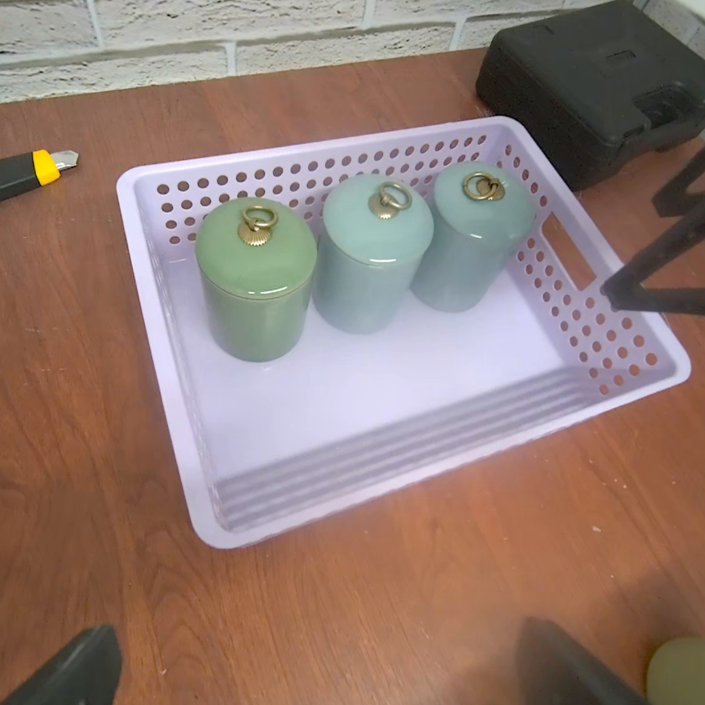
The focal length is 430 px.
If the green canister seen at x=483, y=203 and the grey-green tea canister seen at x=256, y=251 swapped places, on which side of the green canister seen at x=483, y=203 would the grey-green tea canister seen at x=256, y=251 then be in the image, right or left? -> right
Should someone behind the camera, looking the same way, grab the green canister seen at x=483, y=203 with their right or left hand to avoid reaching across their body? -> right
